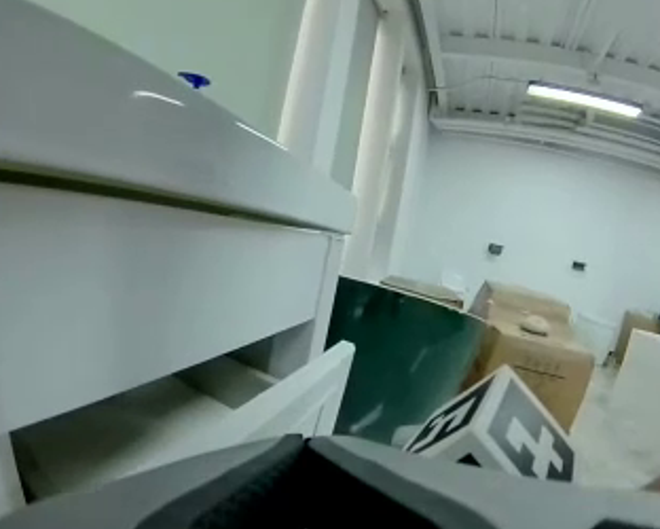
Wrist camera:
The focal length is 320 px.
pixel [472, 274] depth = 4.23 m
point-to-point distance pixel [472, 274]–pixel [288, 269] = 4.44 m
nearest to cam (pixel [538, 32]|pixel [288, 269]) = pixel [288, 269]
